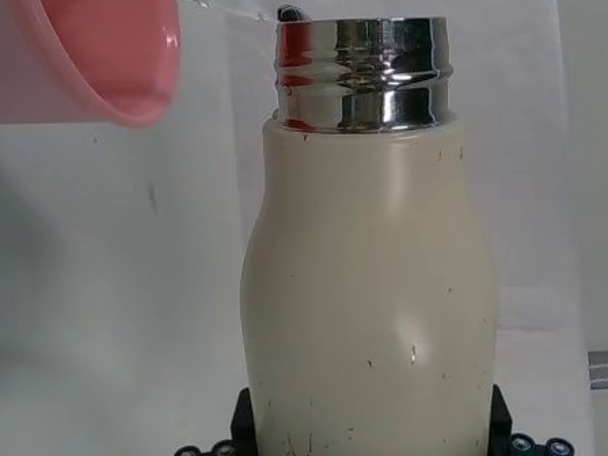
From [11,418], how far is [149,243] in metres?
0.12

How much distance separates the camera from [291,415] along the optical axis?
134 mm

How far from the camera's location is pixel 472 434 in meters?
0.14

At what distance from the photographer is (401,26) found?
107 mm

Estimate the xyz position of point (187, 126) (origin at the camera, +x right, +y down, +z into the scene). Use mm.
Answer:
(-78, -69, 370)

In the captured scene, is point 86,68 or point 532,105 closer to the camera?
point 86,68

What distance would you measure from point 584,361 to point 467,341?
42.0 cm

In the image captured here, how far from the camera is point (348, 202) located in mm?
114

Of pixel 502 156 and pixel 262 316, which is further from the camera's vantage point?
pixel 502 156

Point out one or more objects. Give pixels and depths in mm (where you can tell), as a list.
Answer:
- cup lid (59, 18)
- thermos (369, 331): 118 mm

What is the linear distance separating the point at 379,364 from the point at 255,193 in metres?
0.42

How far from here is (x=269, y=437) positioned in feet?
0.47

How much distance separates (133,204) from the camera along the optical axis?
28.9 centimetres

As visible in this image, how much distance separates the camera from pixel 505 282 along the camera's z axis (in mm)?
481

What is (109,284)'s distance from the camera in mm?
259

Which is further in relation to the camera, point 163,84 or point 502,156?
point 502,156

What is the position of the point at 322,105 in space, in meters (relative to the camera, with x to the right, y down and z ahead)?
(0.004, -0.026, 0.113)

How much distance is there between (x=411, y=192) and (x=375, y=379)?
44mm
